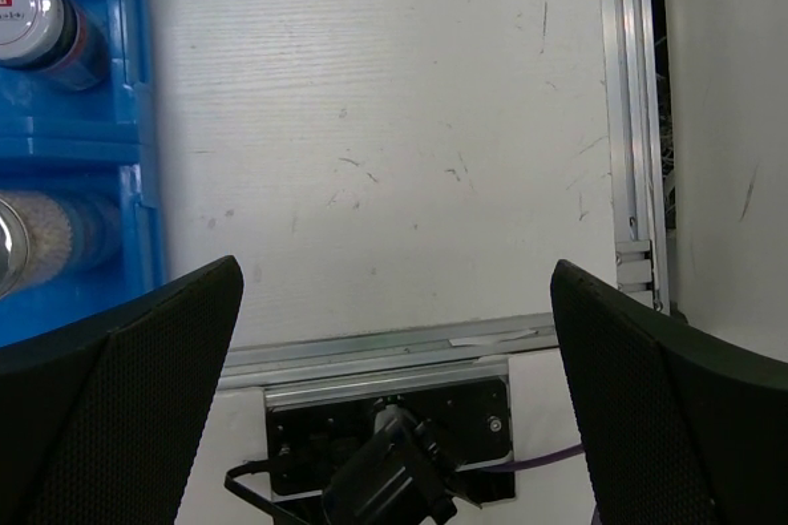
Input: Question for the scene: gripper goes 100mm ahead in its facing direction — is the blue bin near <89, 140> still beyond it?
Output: yes
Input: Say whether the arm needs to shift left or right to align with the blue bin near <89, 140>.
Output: left
